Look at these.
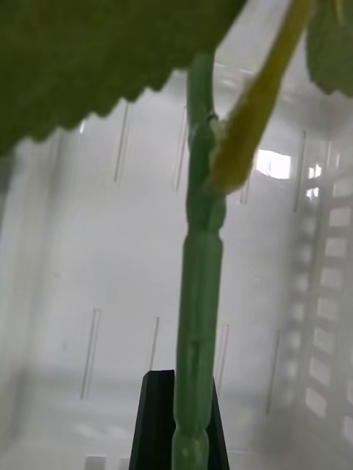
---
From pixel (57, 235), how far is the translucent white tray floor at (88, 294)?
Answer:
Roughly 54 mm.
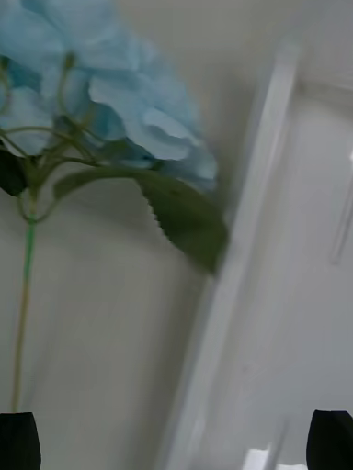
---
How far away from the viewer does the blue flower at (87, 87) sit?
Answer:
178 mm from the camera.
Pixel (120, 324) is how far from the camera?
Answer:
Maybe 245 mm.
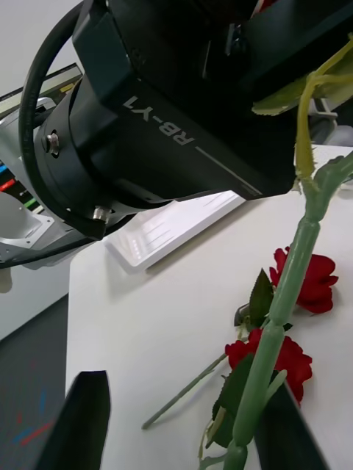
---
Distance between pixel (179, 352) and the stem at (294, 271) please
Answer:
approx 380 mm
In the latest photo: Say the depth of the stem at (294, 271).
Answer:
The camera is 76 mm from the stem at (294, 271).
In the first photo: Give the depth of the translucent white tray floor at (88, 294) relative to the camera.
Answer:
233 mm or so.
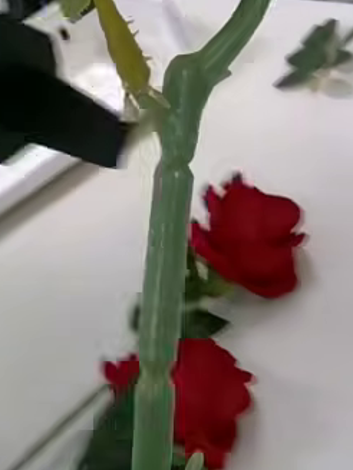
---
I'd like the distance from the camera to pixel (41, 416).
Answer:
409 mm or so.
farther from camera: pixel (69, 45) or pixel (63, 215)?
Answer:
Pixel (69, 45) is farther.
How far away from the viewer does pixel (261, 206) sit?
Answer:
Looks like 382 mm.
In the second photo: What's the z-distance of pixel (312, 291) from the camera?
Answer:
That's 233 mm.
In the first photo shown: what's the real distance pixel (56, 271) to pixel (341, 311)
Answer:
They're about 225 mm apart.
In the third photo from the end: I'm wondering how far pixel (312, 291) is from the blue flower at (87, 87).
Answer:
Around 179 mm.
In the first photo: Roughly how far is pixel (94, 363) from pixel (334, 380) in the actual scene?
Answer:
Around 186 mm, point to point.
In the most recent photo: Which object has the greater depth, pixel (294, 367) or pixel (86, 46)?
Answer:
Pixel (86, 46), by depth.
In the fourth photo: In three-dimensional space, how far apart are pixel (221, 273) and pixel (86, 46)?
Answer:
About 565 mm apart.
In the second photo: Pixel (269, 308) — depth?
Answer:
Around 235 mm.
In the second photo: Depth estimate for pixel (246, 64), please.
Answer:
About 233 mm.
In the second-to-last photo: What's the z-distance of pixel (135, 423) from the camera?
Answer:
It's roughly 366 mm from the lens.
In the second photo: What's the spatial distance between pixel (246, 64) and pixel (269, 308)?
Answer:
About 158 mm.
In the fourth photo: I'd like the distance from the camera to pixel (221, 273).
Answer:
Around 374 mm.
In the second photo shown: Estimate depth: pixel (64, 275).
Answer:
Approximately 246 mm.
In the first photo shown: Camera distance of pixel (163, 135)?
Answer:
Its depth is about 244 mm.
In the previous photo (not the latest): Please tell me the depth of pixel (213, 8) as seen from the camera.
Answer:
The camera is 105 mm from pixel (213, 8).
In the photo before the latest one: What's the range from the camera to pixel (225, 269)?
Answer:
The camera is 514 mm from pixel (225, 269).
